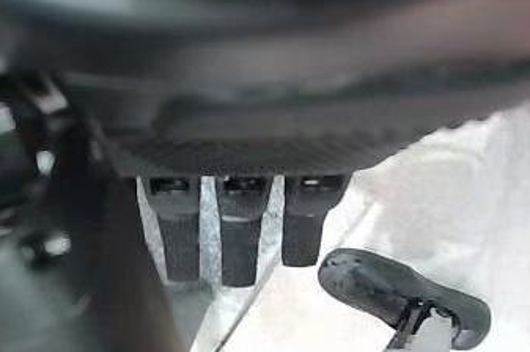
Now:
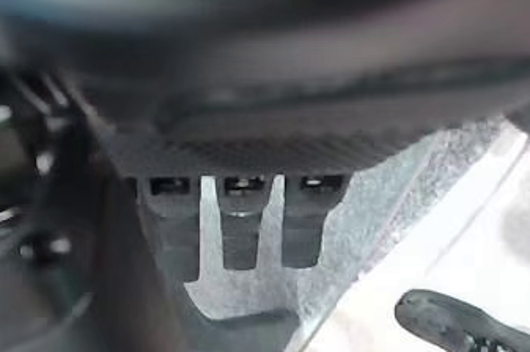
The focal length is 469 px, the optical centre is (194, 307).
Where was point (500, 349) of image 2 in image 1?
[433, 311]
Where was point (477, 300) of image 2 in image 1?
[408, 258]
